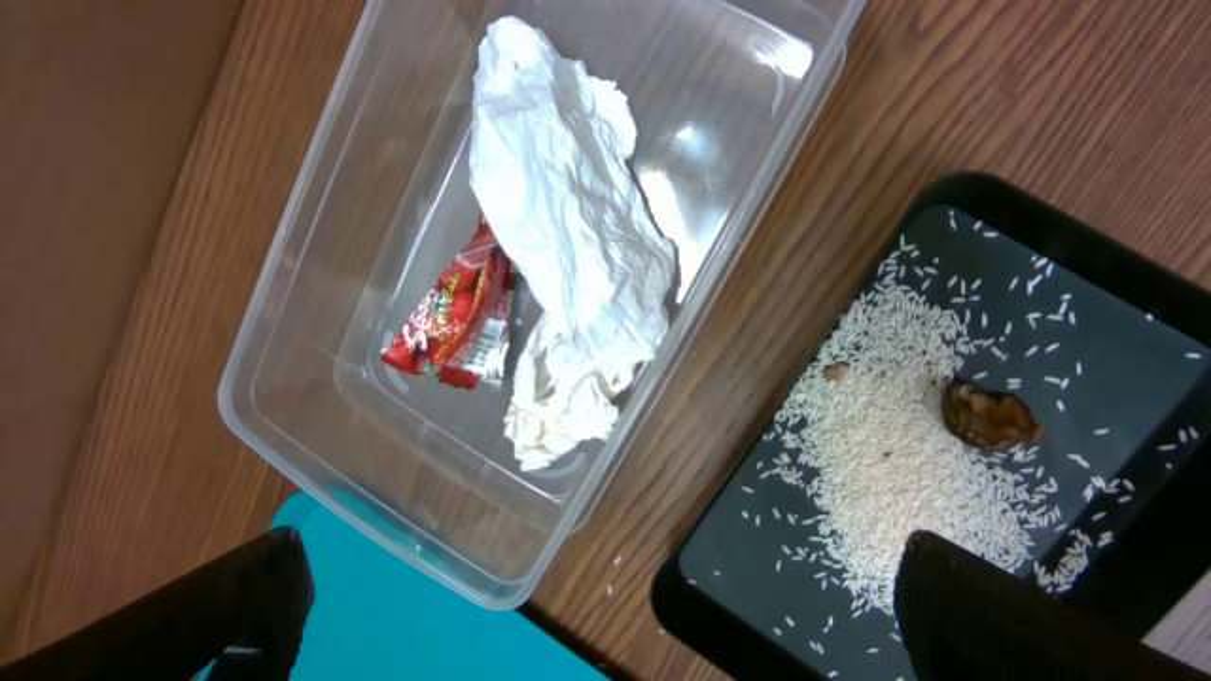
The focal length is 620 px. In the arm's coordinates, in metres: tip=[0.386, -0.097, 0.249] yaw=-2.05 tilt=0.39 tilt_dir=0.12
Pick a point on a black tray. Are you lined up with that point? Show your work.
Black tray: pixel (1138, 394)
Going straight down, the gripper lands at: (708, 352)
Offset right in the image ≈ 0.204 m
Offset up in the image ≈ -0.013 m
Image right, in the arm's axes = (cos(yaw), sin(yaw)) = (cos(-2.05), sin(-2.05)) = (-0.461, -0.887)
Image up, in the arm's axes = (-sin(yaw), cos(yaw)) = (0.887, -0.461)
Move = offset right × image right + offset up × image up = 0.204 × (-0.461, -0.887) + (-0.013) × (0.887, -0.461) = (-0.106, -0.175) m
New position = tip + move = (0.386, -0.097) + (-0.106, -0.175) = (0.280, -0.272) m
Length of the move = √((-0.106)² + (-0.175)²) = 0.205 m
Lined up (within 0.02 m)? 0.205 ≥ 0.02, so no
